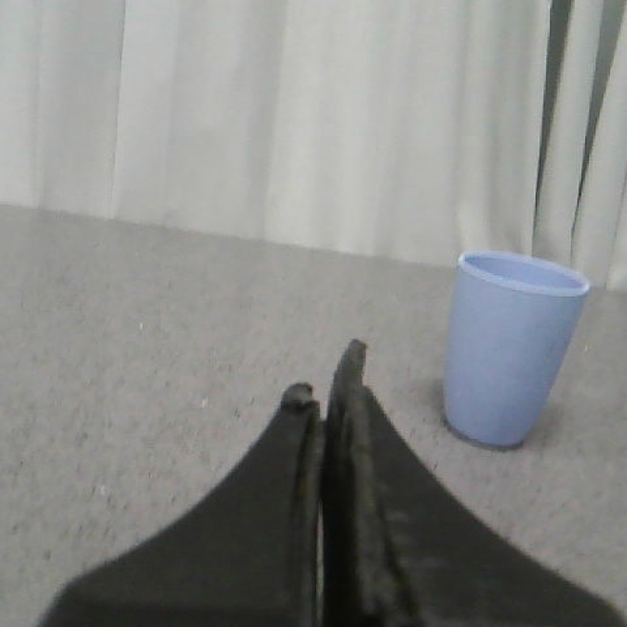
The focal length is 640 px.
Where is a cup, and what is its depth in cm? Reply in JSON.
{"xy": [515, 307], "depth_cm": 36.5}
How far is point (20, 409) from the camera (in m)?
0.362
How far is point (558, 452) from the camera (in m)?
0.411
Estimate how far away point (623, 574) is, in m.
0.307
